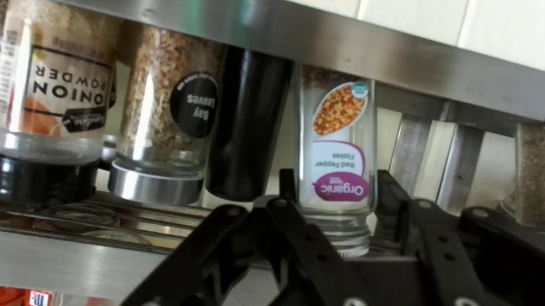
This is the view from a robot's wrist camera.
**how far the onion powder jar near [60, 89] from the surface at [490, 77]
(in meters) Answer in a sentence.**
The actual distance between the onion powder jar near [60, 89] and the surface at [490, 77] is close to 0.198 m.

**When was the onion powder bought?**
I can't tell from the photo when it was bought.

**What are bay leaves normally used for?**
Flavouring food

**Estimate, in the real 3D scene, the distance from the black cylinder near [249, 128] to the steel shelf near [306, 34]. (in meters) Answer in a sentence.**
The real-world distance between the black cylinder near [249, 128] and the steel shelf near [306, 34] is approximately 0.053 m.

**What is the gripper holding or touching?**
A jar of red pepper flakes

